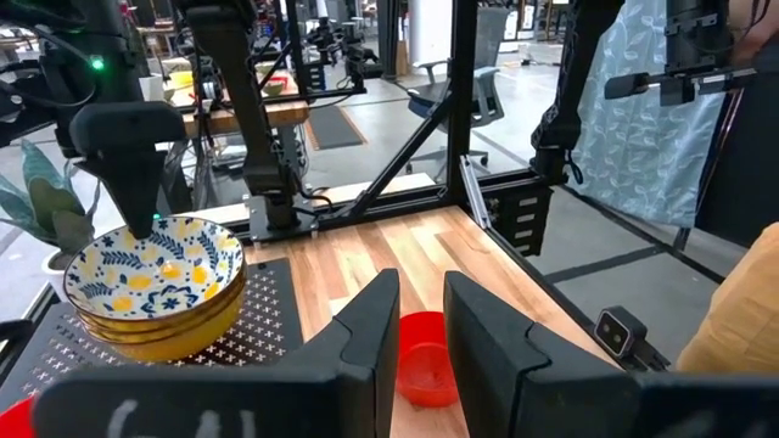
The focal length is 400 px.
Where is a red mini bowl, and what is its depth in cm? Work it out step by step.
Location: (426, 383)
Endpoints: (413, 315), (430, 407)
Size in the image = √((430 - 413)² + (407 - 315)²) = 94 px
Real size ≈ 11.5 cm
Distance = focal length × real size / size in the image = 400 × 11.5 / 94 = 48.9 cm
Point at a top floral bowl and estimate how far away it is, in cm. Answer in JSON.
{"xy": [147, 279], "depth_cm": 34.1}
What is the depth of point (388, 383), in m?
0.073
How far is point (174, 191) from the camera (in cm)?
197.0
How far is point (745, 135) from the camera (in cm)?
168.4
